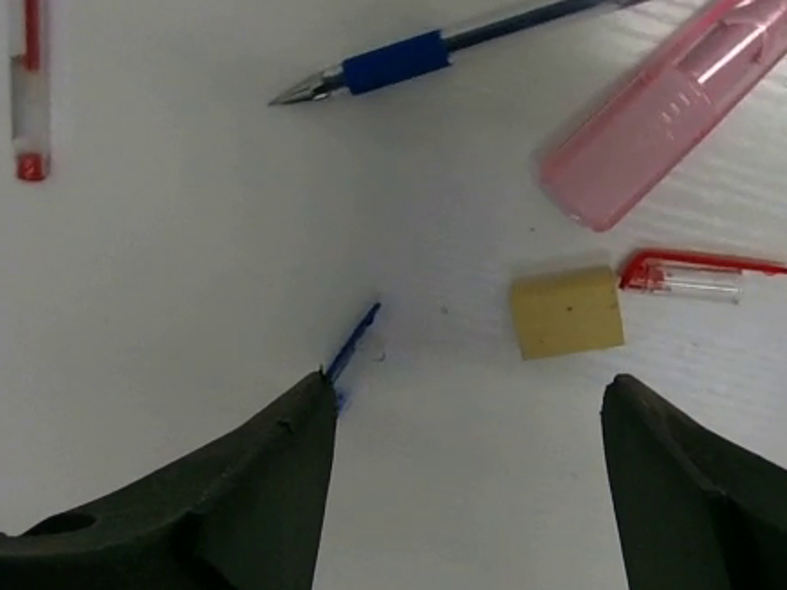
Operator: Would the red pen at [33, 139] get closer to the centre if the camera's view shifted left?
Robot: yes
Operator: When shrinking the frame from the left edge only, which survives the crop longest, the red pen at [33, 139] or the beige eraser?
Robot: the beige eraser
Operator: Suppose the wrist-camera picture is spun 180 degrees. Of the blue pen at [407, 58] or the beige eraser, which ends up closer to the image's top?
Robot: the beige eraser
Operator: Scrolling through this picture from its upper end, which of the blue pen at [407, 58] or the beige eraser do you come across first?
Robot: the blue pen
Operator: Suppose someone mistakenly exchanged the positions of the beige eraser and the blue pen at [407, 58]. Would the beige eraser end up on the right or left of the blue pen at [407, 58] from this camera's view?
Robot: left
